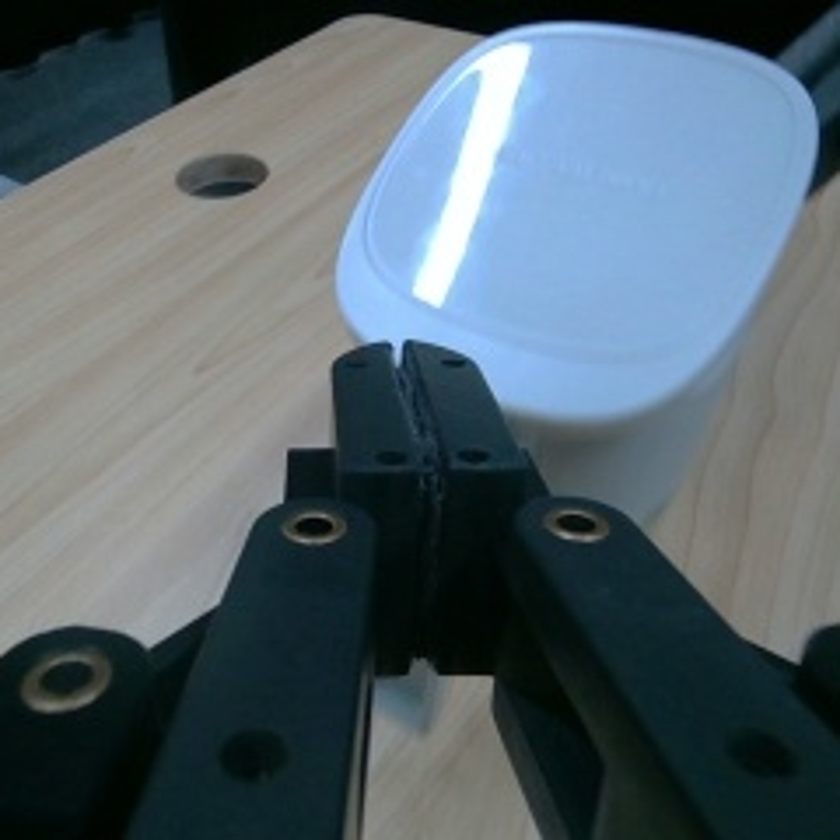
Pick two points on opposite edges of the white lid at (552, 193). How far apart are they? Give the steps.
Physical span ≈ 7.3 cm
Edges: (408, 125), (758, 292)
Span in pixels = √((758 - 408)² + (292 - 125)²) = 388 px
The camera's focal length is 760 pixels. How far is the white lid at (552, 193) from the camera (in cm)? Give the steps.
Distance from the camera = focal length × physical span / span in pixels = 760 × 7.3 / 388 = 14.3 cm
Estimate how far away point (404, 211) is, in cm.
14.3
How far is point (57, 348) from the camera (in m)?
0.311
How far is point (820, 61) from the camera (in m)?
0.147
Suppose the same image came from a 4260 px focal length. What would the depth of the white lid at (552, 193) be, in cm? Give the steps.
Distance from the camera = focal length × physical span / span in pixels = 4260 × 7.3 / 388 = 80.1 cm
